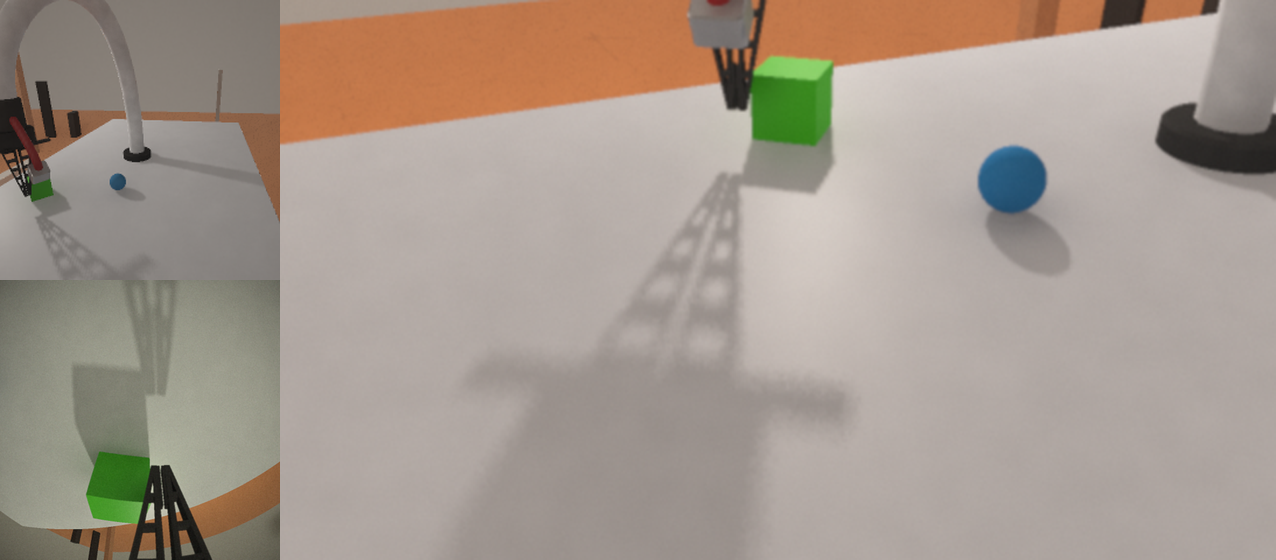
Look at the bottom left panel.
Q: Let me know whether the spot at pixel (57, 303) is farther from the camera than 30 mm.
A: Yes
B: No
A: A
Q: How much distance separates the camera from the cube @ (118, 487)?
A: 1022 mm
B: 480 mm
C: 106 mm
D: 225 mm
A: C
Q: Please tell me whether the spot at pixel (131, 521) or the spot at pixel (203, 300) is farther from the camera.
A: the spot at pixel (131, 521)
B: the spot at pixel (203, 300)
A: A
